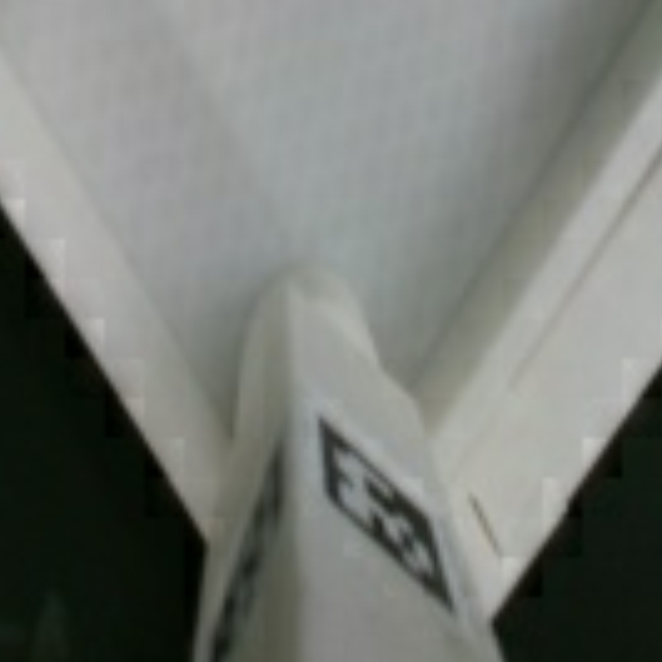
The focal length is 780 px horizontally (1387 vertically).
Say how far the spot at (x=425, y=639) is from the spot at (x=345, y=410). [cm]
3.3cm
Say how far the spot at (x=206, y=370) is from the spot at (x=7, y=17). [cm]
6.5cm
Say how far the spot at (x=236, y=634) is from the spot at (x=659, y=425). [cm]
14.6cm
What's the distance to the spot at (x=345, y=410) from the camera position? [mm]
125mm
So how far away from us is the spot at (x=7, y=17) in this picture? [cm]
18.1cm
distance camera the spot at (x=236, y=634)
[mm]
101mm
